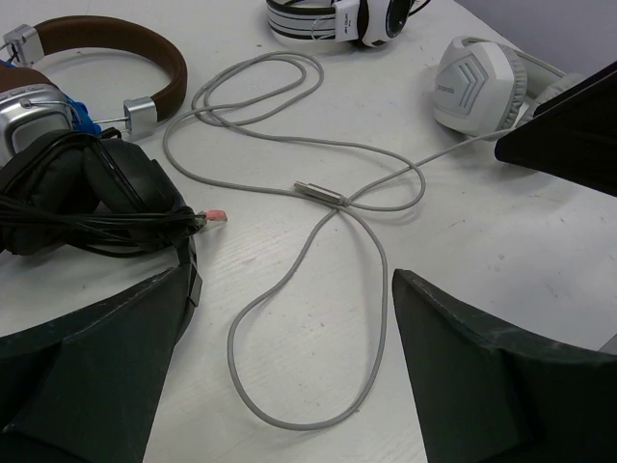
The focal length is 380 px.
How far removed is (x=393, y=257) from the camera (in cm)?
33.8

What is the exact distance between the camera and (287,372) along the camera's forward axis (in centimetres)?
27.1

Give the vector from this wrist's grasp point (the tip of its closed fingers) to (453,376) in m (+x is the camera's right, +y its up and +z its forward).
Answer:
(0.042, -0.017, -0.060)

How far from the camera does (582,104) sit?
0.182 meters

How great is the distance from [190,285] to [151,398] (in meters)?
0.132

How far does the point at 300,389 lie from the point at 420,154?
28.0 cm

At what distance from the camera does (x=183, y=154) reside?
0.363m

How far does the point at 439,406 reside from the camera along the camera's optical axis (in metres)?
0.100

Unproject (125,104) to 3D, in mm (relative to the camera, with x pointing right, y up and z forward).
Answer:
(-155, 115, 331)

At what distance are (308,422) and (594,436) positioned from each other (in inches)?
9.05

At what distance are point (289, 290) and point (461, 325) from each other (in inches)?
8.80

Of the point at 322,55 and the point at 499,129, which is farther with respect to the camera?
the point at 322,55

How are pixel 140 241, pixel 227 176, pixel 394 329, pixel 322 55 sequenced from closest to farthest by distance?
pixel 140 241 → pixel 394 329 → pixel 227 176 → pixel 322 55

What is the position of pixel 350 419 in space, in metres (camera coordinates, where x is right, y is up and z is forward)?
(0.034, -0.127, 0.260)

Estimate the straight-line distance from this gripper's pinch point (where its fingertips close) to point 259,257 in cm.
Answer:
17.0

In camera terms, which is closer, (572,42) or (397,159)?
(397,159)

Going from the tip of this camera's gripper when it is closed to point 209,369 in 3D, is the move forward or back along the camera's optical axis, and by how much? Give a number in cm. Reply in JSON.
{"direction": "forward", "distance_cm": 11.4}

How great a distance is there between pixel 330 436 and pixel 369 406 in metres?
0.035

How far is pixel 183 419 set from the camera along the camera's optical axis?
245mm

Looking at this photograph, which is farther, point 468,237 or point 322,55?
point 322,55

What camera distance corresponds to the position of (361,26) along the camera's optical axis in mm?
461

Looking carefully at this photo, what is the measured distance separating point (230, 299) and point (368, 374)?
0.388 feet

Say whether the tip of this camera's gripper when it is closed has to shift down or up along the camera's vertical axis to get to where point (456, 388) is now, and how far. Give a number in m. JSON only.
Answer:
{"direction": "down", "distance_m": 0.019}

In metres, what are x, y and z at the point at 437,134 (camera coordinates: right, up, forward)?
(0.158, 0.117, 0.438)

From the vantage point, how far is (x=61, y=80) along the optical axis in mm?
391

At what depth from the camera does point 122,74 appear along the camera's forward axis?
0.409m

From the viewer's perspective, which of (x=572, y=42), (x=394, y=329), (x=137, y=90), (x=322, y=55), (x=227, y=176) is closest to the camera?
(x=394, y=329)
